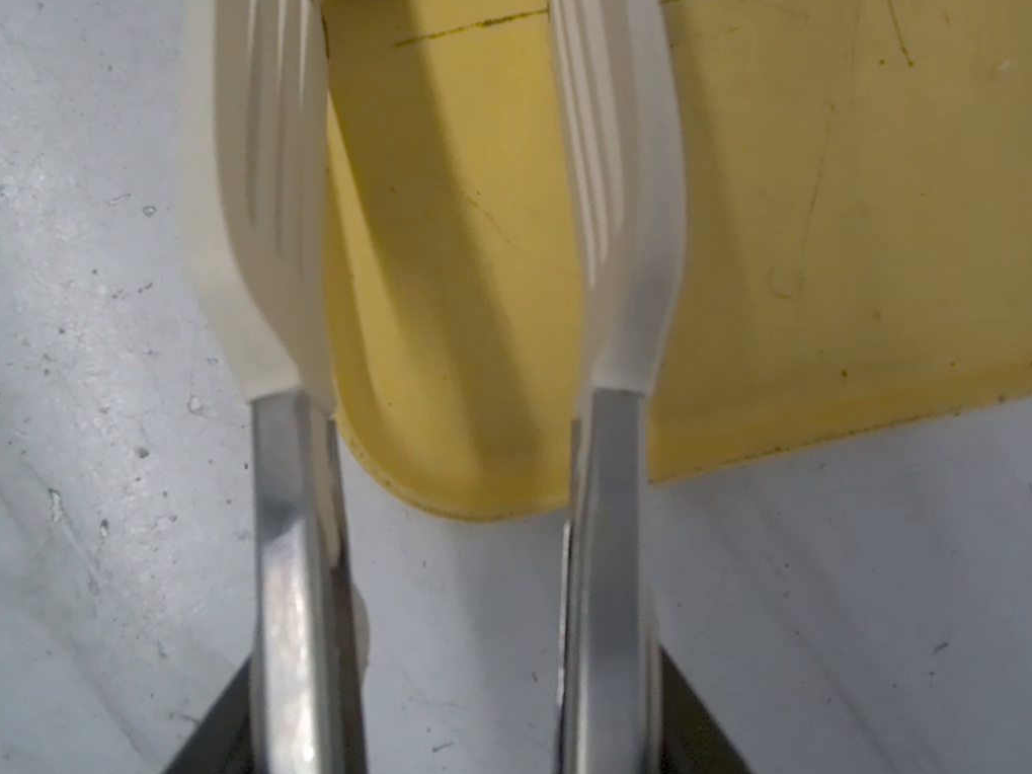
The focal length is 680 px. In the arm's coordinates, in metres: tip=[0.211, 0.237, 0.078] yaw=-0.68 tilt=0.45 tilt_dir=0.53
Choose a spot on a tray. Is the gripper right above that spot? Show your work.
Tray: at (877, 154)
Going straight down, the gripper lands at: (413, 508)
Gap right in the picture ≈ 0.112 m
Gap up in the picture ≈ 0.080 m
Picture right, in the arm's axes = (cos(yaw), sin(yaw)) = (cos(-0.68), sin(-0.68)) = (0.778, -0.629)
Picture up, in the arm's axes = (-sin(yaw), cos(yaw)) = (0.629, 0.778)
Move = gap right × picture right + gap up × picture up = 0.112 × (0.778, -0.629) + 0.080 × (0.629, 0.778) = (0.137, -0.008) m
New position = tip + move = (0.211, 0.237) + (0.137, -0.008) = (0.348, 0.229) m
Length of the move = √(0.137² + (-0.008)²) = 0.137 m
Lined up (within 0.02 m)? 0.137 ≥ 0.02, so no
